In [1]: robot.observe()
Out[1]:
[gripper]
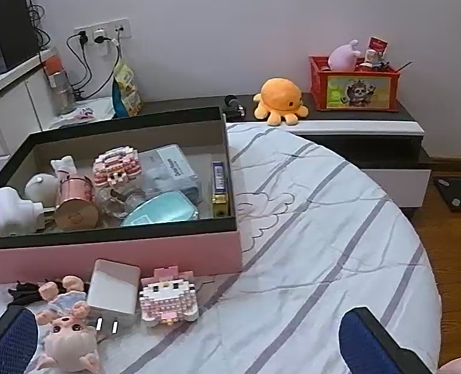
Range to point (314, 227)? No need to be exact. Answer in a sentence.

I'd say 34 centimetres.

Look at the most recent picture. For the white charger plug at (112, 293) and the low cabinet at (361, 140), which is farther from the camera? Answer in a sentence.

The low cabinet is further.

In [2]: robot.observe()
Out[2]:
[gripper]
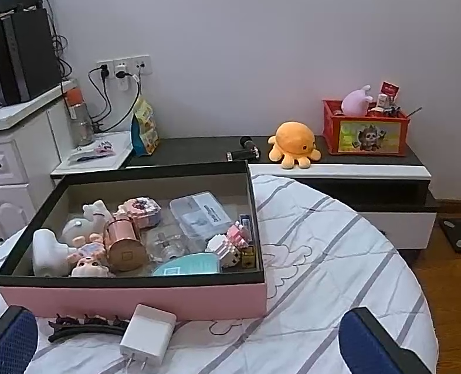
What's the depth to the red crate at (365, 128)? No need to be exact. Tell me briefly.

132 centimetres or so.

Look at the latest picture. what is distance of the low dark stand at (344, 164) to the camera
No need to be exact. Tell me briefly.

Roughly 130 centimetres from the viewpoint.

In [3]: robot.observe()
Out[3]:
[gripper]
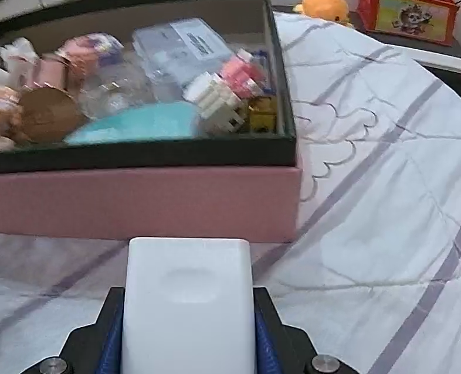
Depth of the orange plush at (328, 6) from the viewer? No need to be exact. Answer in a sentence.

I'd estimate 96 centimetres.

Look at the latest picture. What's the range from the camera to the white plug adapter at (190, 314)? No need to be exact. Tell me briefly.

Maybe 10 centimetres.

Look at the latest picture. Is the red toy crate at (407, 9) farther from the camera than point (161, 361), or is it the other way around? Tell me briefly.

the red toy crate at (407, 9)

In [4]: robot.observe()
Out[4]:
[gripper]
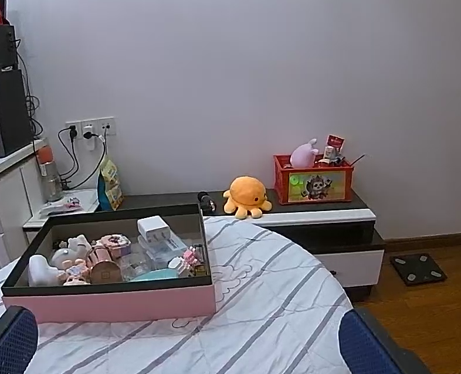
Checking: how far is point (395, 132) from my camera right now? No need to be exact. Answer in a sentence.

Point (395, 132) sits about 168 centimetres away.

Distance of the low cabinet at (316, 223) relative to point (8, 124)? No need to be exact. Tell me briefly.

Close to 135 centimetres.

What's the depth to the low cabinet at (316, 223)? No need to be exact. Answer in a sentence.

I'd say 138 centimetres.

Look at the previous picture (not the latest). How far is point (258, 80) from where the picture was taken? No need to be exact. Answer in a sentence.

It's about 19 centimetres away.

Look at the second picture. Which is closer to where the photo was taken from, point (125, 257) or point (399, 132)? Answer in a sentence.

That's point (125, 257).

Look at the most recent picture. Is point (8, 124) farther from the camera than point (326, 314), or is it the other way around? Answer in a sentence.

It would be point (8, 124).

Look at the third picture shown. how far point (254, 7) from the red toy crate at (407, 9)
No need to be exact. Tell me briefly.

Straight line: 97 centimetres.

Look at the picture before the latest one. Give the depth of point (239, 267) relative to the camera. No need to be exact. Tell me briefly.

Close to 11 centimetres.

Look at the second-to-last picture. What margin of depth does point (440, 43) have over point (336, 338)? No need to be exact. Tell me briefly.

89 centimetres.

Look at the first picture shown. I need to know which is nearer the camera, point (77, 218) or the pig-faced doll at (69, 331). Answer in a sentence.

I'd say the pig-faced doll at (69, 331).

